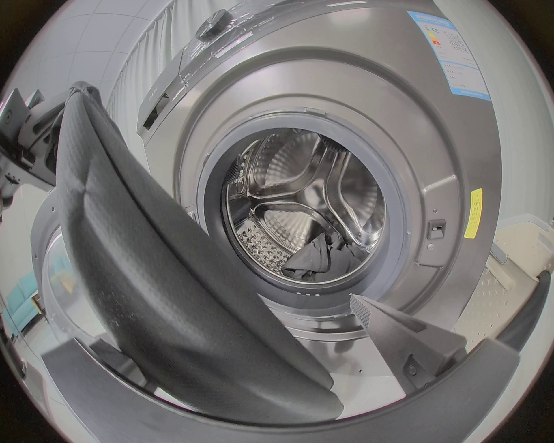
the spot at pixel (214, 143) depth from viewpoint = 7.5 inches.
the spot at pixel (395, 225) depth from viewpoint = 5.3 inches.
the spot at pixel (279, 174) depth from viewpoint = 19.3 inches.
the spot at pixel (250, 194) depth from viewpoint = 22.0 inches.
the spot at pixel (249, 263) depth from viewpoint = 13.4 inches.
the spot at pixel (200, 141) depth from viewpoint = 8.1 inches.
